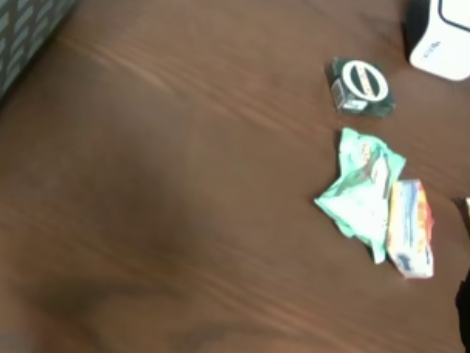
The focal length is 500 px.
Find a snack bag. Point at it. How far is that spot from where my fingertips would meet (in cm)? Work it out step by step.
Where the fingertips would meet: pixel (207, 295), depth ≈ 9.5 cm
Snack bag: pixel (410, 223), depth ≈ 45.0 cm
Forward = object depth - fingertip depth = 45.0 - 9.5 = 35.5 cm
Right of the fingertips ≈ 17.8 cm
Down from the fingertips ≈ 6.2 cm
Total distance = sqrt(forward^2 + right^2 + down^2) = sqrt(35.5^2 + 17.8^2 + 6.2^2) = 40.2 cm
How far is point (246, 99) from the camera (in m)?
0.516
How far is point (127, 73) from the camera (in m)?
0.487
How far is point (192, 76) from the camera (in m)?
0.511
